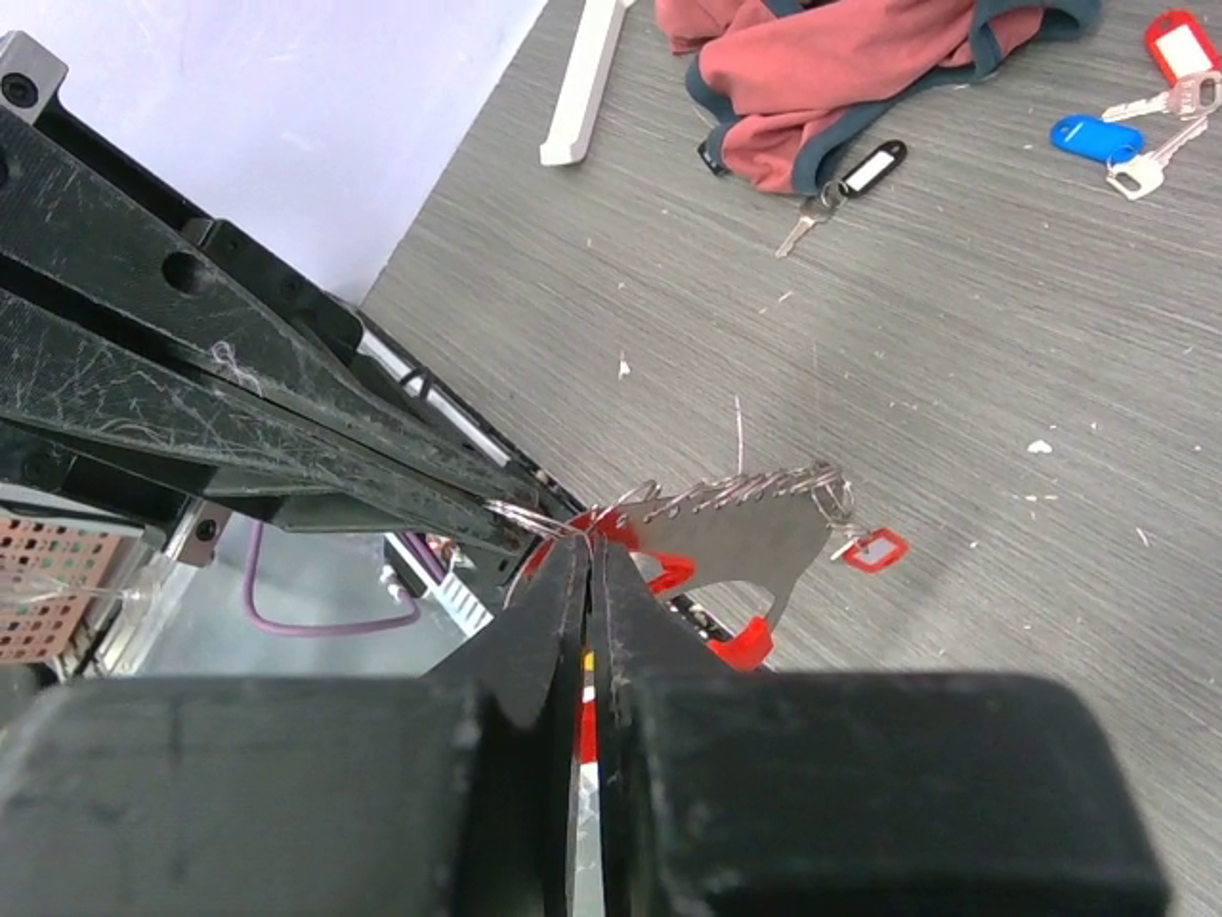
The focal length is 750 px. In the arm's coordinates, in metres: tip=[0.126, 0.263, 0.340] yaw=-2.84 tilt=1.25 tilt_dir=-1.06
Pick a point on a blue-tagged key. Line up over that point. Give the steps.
Blue-tagged key: pixel (1083, 134)
Going straight down, the gripper lands at: (910, 655)
Offset right in the picture: about 0.131 m
Offset up in the picture: about 0.281 m
Picture right, in the arm's axes = (cos(yaw), sin(yaw)) = (cos(-2.84), sin(-2.84)) = (-0.955, -0.297)
Picture up, in the arm's axes = (-sin(yaw), cos(yaw)) = (0.297, -0.955)
Move = offset right * picture right + offset up * picture up = 0.131 * (-0.955, -0.297) + 0.281 * (0.297, -0.955) = (-0.042, -0.307) m
Target = tip + move = (0.126, 0.263) + (-0.042, -0.307) = (0.084, -0.044) m
Length of the move = sqrt((-0.042)^2 + (-0.307)^2) = 0.310 m
Lined up before the move (within 0.02 m)? 0.310 >= 0.02, so no
